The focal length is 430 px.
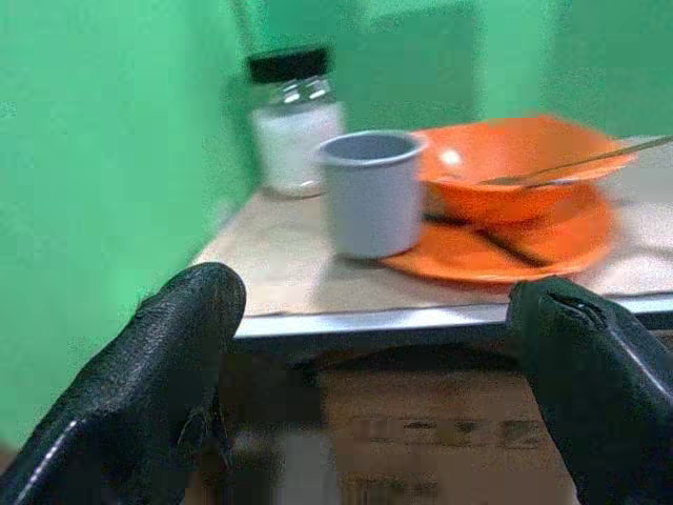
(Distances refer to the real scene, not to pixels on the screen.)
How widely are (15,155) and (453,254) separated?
32.0cm

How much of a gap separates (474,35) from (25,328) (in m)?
0.55

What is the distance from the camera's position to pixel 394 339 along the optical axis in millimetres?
322

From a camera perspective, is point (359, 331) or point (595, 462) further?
point (359, 331)

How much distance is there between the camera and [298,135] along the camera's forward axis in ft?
1.66

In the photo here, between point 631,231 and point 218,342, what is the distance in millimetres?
396

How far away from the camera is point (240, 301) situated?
9.7 centimetres

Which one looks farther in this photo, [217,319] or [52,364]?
[52,364]

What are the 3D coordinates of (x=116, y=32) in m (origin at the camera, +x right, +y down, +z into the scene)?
(-0.186, -0.186, 0.357)

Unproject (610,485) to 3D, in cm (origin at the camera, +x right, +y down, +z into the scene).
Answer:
(4.2, 3.6, 6.7)

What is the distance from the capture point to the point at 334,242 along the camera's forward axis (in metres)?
0.36

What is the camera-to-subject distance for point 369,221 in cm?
34.5

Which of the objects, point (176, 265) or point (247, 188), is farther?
point (247, 188)

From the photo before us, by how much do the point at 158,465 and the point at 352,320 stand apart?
0.26 m

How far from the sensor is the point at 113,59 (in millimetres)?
351

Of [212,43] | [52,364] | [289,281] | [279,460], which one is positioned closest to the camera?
[52,364]

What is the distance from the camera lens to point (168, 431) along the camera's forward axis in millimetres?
66

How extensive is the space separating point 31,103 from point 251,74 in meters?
0.25

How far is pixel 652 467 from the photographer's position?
0.06m

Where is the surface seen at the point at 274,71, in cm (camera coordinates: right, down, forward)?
(-7.0, -20.1, 47.1)

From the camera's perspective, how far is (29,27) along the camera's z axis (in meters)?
0.28

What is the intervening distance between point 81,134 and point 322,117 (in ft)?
0.90

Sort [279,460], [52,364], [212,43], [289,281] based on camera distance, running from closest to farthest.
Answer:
[52,364] → [289,281] → [212,43] → [279,460]
